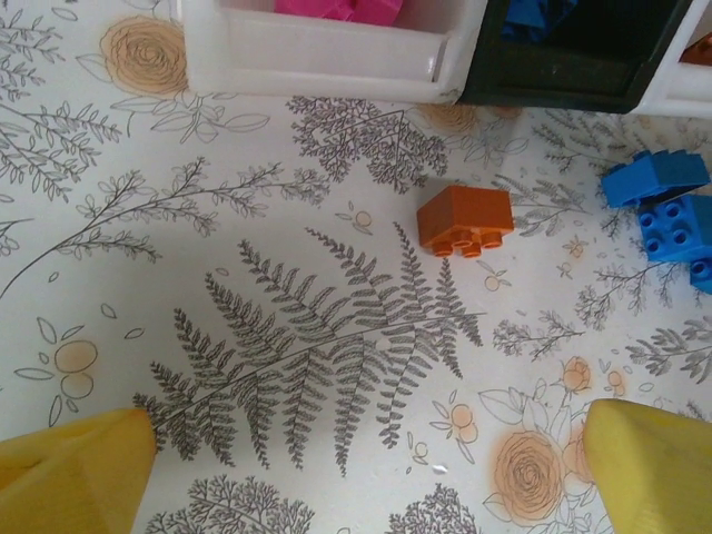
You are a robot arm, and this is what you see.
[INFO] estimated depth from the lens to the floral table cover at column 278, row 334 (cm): 17.6
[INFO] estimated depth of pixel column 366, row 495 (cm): 17.2
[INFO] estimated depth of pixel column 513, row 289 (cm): 22.2
